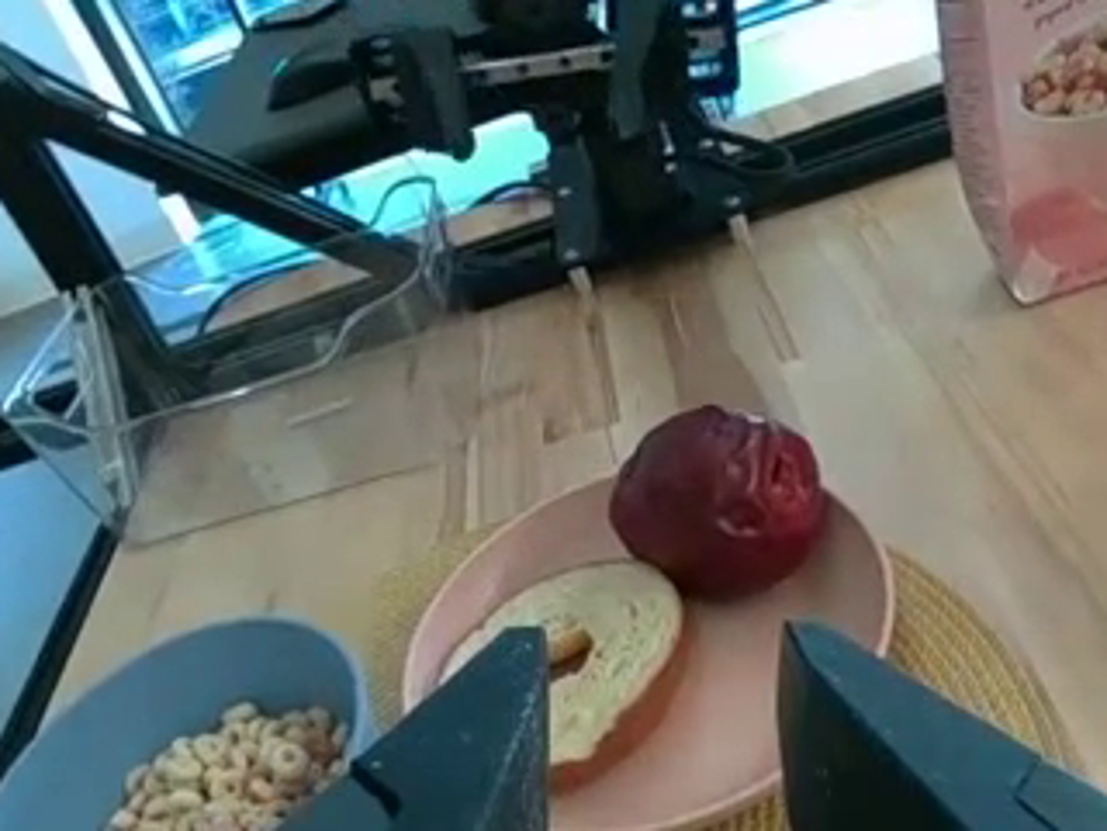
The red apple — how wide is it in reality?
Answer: approx. 7.9 cm
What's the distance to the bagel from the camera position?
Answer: approx. 45.0 cm
